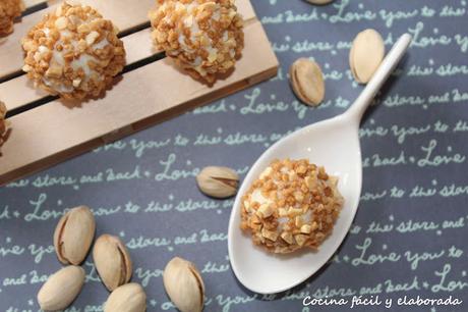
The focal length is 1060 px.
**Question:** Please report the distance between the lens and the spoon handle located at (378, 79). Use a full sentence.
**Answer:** The camera's distance to the spoon handle located at (378, 79) comes out to 360 mm.

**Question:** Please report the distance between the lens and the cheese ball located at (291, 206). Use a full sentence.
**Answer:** The camera's distance to the cheese ball located at (291, 206) comes out to 342 mm.

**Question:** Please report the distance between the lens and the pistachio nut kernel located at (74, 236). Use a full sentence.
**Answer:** The camera's distance to the pistachio nut kernel located at (74, 236) comes out to 355 mm.

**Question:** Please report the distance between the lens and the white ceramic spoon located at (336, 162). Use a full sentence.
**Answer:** The camera's distance to the white ceramic spoon located at (336, 162) comes out to 366 mm.

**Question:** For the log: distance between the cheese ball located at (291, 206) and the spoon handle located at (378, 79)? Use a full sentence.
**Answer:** The Euclidean distance from the cheese ball located at (291, 206) to the spoon handle located at (378, 79) measures 55 mm.

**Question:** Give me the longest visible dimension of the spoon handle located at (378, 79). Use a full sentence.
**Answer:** Along its longest axis, the spoon handle located at (378, 79) measures 35 mm.

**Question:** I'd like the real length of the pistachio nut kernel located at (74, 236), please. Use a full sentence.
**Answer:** At full length, the pistachio nut kernel located at (74, 236) measures close to 20 mm.

